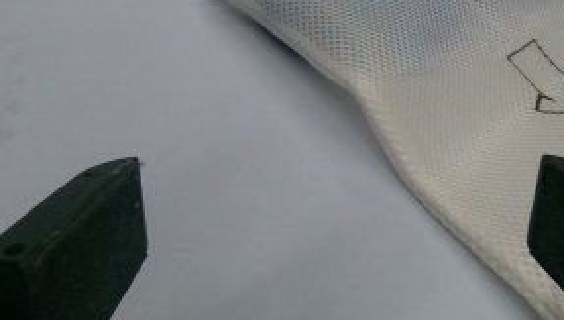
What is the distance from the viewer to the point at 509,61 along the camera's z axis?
27.3 cm

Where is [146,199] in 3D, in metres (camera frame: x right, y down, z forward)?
(-0.062, 0.018, 0.197)

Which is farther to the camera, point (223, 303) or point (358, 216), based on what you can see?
point (358, 216)

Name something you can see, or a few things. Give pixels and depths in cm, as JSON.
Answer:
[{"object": "bag", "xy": [484, 40], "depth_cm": 27.5}]

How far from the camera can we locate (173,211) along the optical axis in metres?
0.194

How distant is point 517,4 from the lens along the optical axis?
30.2 centimetres

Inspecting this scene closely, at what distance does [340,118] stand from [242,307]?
0.393ft

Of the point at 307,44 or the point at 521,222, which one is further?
the point at 307,44

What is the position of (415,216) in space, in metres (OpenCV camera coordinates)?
(0.063, 0.027, 0.199)

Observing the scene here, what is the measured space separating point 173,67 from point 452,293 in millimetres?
198

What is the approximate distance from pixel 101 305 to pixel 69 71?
216 millimetres

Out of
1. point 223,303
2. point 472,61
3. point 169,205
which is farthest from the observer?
point 472,61

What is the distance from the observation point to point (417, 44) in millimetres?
244

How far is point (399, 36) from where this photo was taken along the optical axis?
242 mm

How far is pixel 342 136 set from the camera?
9.10 inches

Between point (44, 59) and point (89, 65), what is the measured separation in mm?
29

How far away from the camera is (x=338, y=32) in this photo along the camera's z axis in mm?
234

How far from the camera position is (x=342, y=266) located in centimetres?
18.0
